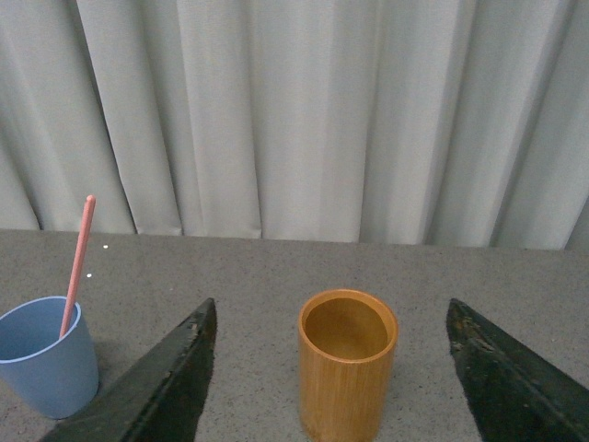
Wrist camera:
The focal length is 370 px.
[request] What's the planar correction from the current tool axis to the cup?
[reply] Shift it 225 mm left and 186 mm down.
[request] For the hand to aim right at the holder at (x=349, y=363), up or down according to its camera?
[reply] Go down to aim at the holder.
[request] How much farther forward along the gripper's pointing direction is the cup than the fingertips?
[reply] Still 140 mm.
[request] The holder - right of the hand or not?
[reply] Yes.
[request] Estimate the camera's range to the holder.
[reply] The holder sits about 288 mm away.
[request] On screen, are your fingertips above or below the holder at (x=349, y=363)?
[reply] The fingertips appear above the holder at (x=349, y=363) in the shot.
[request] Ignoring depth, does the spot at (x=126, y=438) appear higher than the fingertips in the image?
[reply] No.
